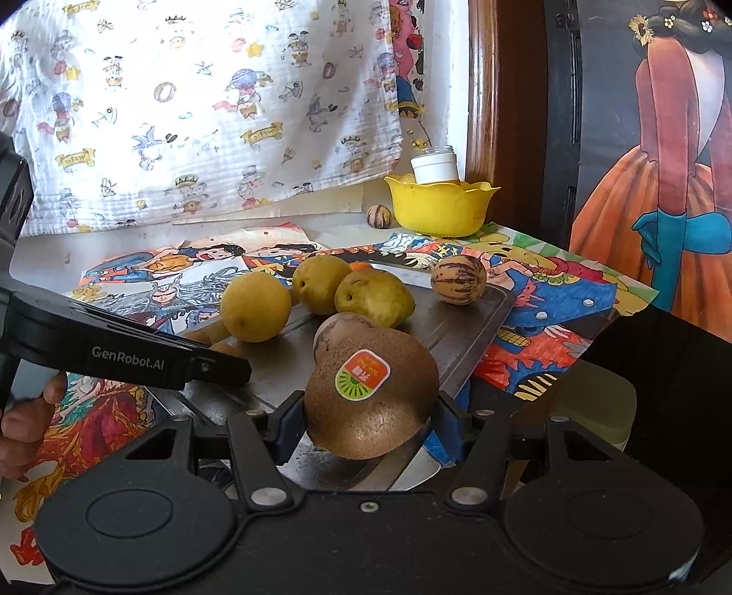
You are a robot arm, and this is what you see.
**How wide must the gripper open to fit around the kiwi at pixel (x=373, y=398)?
[A] 9 centimetres
[B] 5 centimetres**
[B] 5 centimetres

**What's the depth of the kiwi at pixel (x=373, y=398) in this frame?
[A] 6 centimetres
[B] 11 centimetres**
[B] 11 centimetres

